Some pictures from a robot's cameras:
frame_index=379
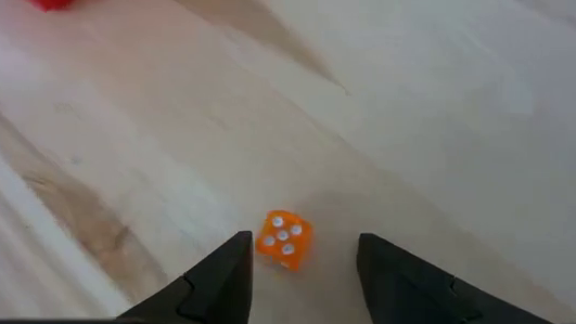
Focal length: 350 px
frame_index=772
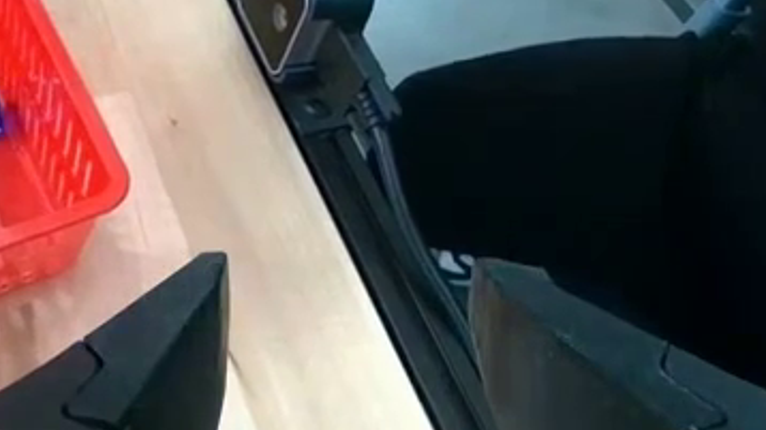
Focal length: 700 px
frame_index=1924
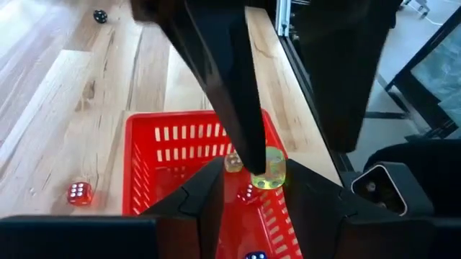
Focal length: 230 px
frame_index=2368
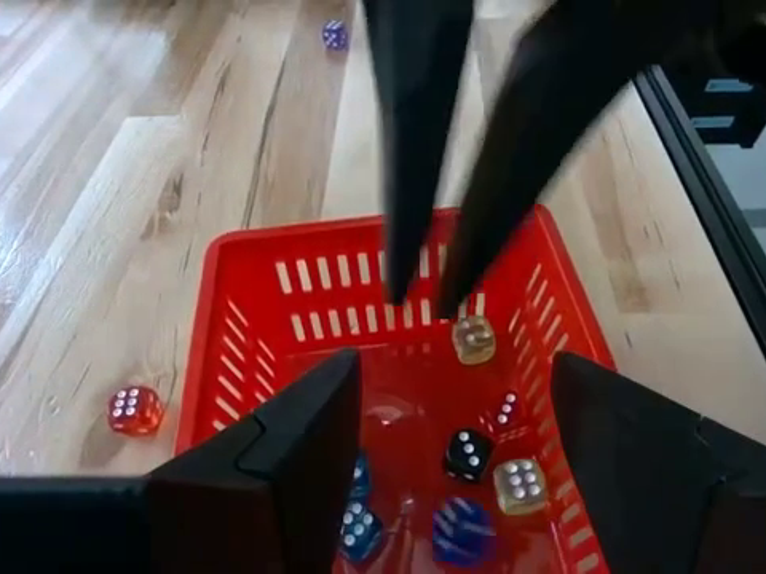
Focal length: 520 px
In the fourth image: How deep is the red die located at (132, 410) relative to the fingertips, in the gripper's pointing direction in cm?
Roughly 6 centimeters.
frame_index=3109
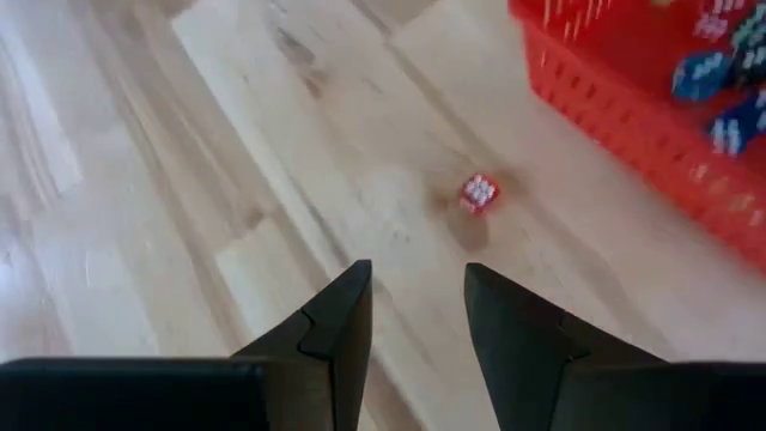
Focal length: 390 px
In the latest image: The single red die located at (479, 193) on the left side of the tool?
No.
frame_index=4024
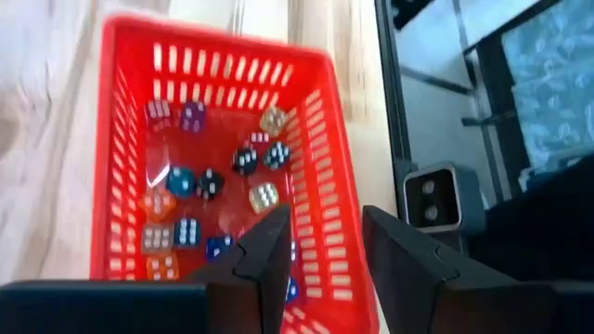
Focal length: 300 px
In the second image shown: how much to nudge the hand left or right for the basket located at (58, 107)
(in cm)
Something like 7 centimeters left.
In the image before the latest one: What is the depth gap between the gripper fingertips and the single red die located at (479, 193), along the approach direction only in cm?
Close to 6 centimeters.
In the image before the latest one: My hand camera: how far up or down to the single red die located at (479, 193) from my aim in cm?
You need 1 centimeter up.
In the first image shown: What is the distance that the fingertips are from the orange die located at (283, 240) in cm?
1 centimeter.
